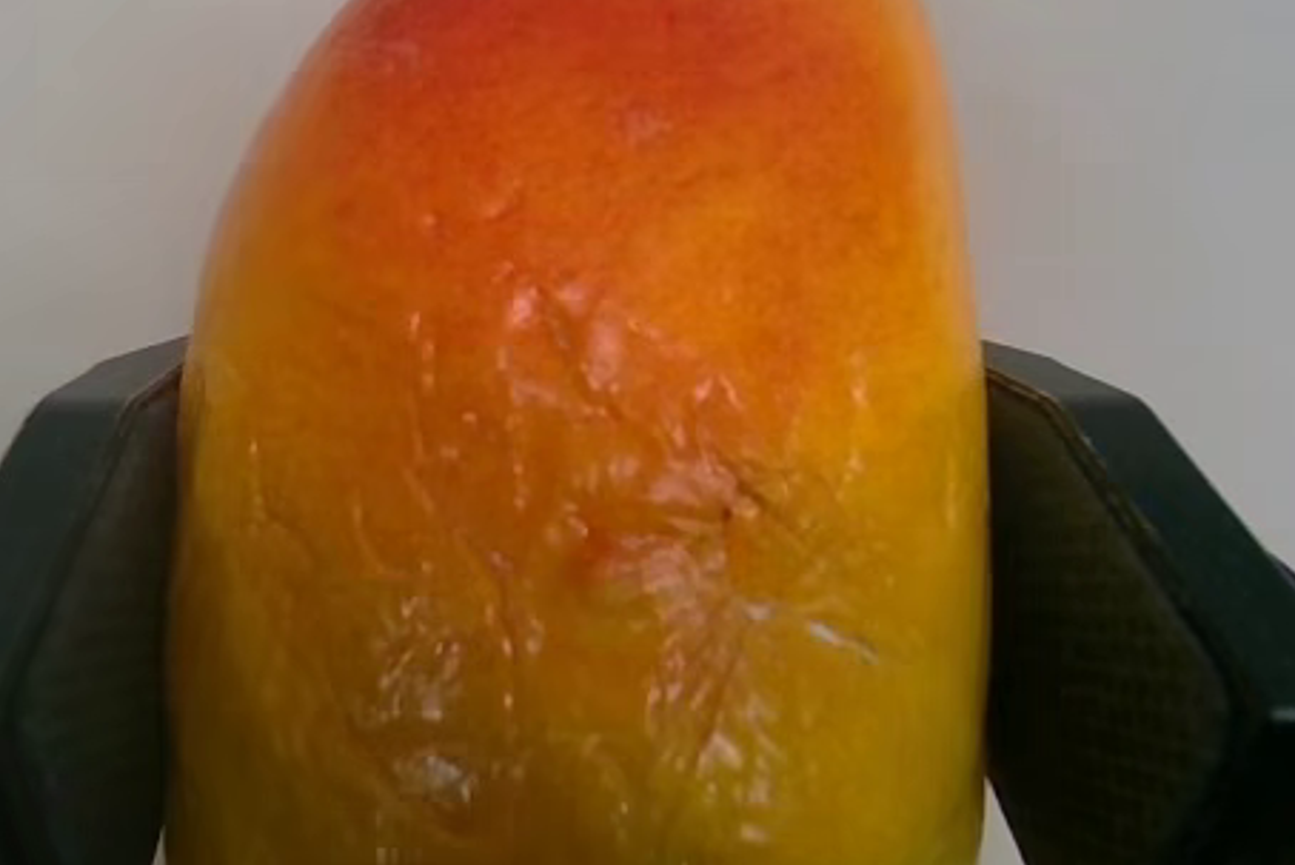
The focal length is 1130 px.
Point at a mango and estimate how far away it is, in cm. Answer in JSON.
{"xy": [580, 572], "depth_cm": 6.0}
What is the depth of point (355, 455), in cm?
6.4
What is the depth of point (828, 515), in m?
0.062
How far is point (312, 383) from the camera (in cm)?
6.5
